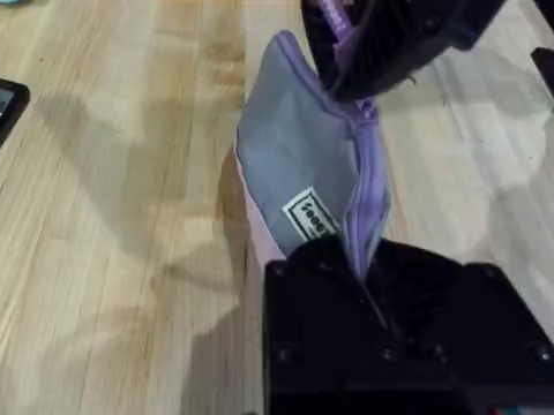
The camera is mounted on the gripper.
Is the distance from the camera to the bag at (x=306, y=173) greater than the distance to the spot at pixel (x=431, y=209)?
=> nope
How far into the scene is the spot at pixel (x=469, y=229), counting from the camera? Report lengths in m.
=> about 0.372 metres
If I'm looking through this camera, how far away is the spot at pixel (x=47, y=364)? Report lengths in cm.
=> about 23.0 centimetres
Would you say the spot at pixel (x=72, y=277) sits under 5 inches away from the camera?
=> nope
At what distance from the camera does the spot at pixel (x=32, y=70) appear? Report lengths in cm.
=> about 34.2 centimetres
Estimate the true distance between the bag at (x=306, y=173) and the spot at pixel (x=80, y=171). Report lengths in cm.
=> about 18.3 centimetres
